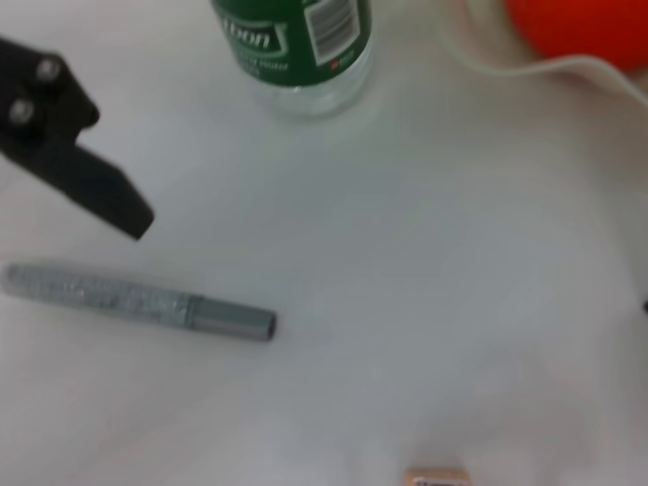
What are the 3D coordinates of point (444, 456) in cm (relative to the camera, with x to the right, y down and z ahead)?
(4.0, 7.5, 21.9)

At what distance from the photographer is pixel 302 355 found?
0.24 metres

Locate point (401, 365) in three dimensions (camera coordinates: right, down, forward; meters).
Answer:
(0.026, 0.046, 0.231)

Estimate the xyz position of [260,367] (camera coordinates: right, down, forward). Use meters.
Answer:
(-0.027, 0.048, 0.239)

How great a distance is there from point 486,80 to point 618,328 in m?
0.12

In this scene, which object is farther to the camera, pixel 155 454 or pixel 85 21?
pixel 85 21

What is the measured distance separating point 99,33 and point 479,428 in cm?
24.9

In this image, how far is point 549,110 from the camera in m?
0.26

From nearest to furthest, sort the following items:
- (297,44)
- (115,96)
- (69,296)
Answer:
(297,44)
(69,296)
(115,96)

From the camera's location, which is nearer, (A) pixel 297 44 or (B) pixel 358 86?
(A) pixel 297 44

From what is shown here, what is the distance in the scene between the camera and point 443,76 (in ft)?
0.88

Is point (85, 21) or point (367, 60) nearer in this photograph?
point (367, 60)

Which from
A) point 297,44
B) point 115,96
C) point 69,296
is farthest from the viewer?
point 115,96

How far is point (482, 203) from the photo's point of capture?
24.8 centimetres

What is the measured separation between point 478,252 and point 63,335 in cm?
17.1

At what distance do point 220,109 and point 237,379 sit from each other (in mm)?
121

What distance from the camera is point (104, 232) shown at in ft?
0.87

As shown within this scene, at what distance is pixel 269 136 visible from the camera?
0.27m

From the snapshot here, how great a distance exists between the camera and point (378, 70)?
0.898 feet

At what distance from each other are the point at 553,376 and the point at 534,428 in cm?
2.0

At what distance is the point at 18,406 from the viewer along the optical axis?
0.804 feet

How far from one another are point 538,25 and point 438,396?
0.483 feet

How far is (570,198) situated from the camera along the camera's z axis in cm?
24.4
